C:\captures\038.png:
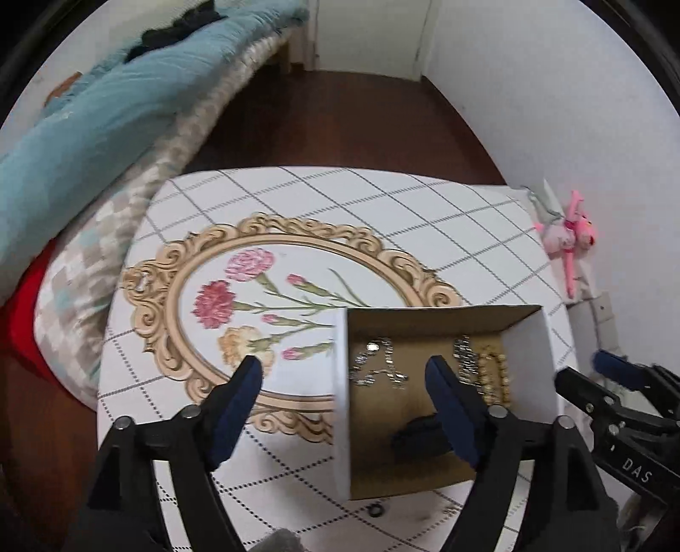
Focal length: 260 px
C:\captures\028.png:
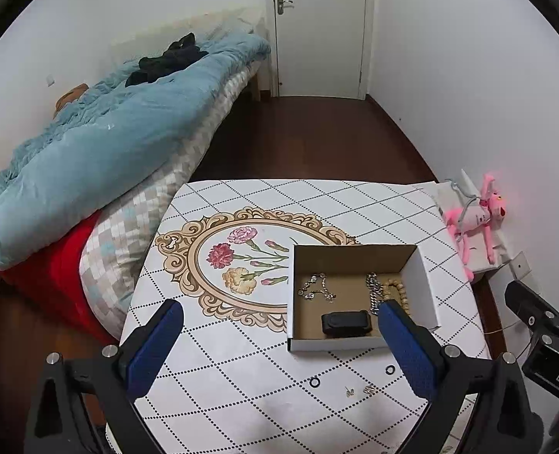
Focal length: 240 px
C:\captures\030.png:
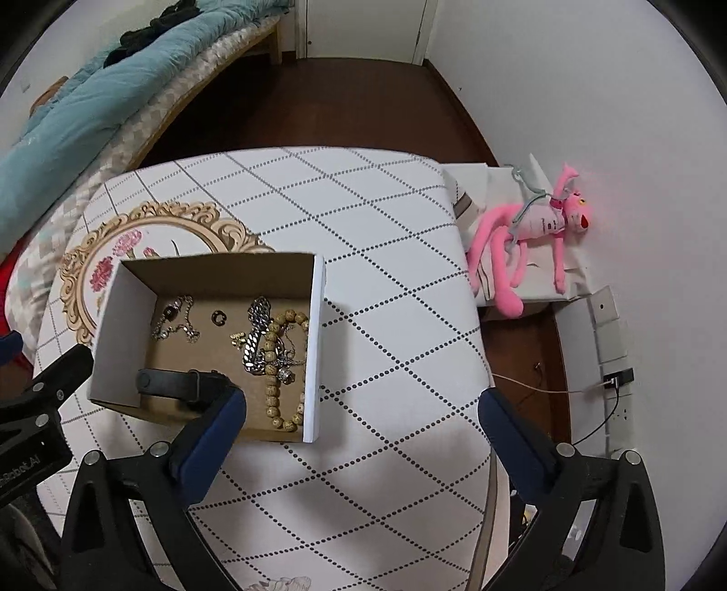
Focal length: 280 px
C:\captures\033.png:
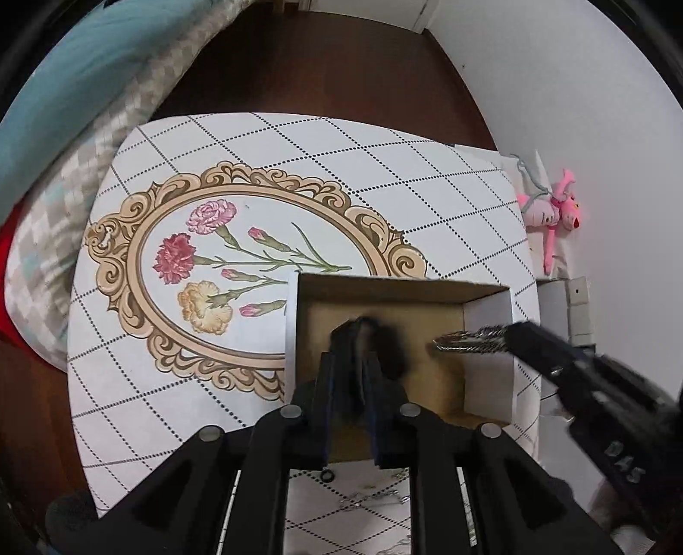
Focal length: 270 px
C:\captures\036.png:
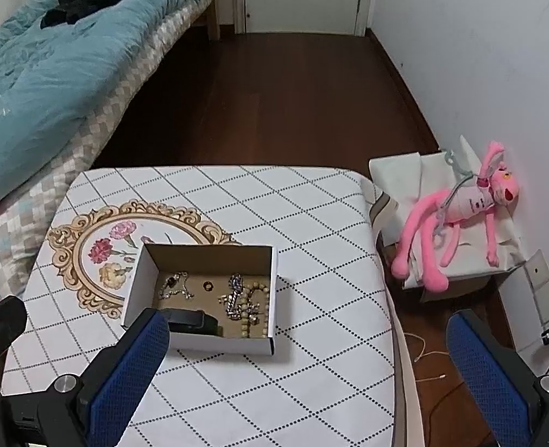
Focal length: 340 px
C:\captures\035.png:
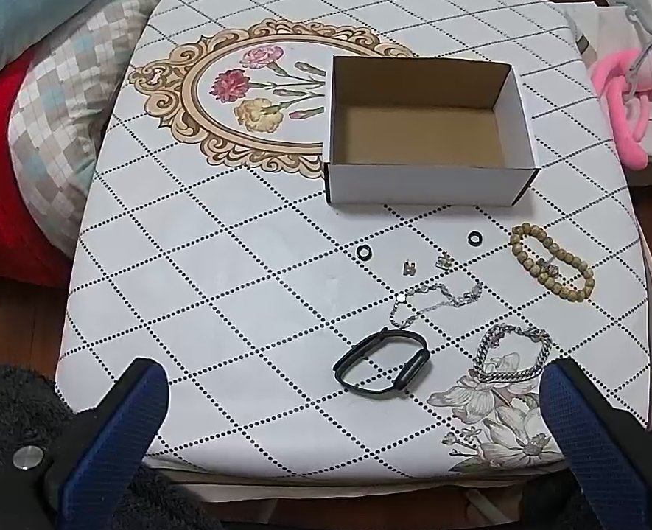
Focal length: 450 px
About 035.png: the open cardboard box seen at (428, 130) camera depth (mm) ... 426
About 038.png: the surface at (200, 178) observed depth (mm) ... 290
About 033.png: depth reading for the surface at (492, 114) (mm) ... 879
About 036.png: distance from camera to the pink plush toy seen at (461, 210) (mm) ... 772
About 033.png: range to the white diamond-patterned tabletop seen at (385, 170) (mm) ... 276
